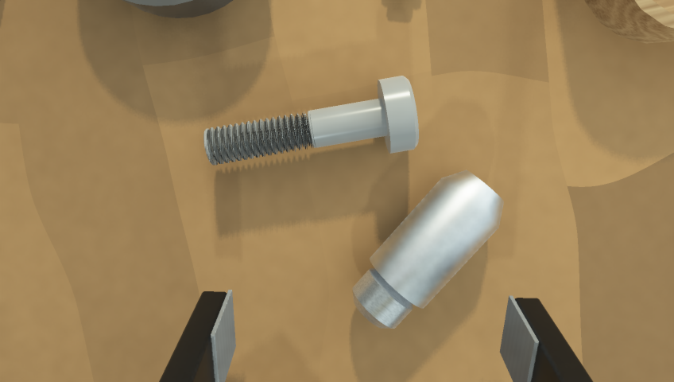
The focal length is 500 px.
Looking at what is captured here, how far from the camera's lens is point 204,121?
0.539 ft

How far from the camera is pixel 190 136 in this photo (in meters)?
0.165

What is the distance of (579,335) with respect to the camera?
177mm

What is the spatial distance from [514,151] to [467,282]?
4.8 cm

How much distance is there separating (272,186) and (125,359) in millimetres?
83

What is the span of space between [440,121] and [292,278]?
2.91 inches

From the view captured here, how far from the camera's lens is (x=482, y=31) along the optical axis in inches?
6.30

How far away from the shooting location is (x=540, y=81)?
16.3 centimetres

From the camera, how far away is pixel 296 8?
0.520ft

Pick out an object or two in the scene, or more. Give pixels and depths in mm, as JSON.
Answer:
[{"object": "bolt", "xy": [323, 126], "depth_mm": 148}, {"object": "plug", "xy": [428, 248], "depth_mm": 148}]

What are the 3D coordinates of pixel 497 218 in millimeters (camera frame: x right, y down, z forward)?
(49, 8, 150)

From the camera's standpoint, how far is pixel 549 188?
0.168m

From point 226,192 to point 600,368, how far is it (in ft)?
0.484

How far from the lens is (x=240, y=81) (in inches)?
6.39

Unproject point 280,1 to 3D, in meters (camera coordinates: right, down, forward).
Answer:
(-0.018, -0.060, 0.158)
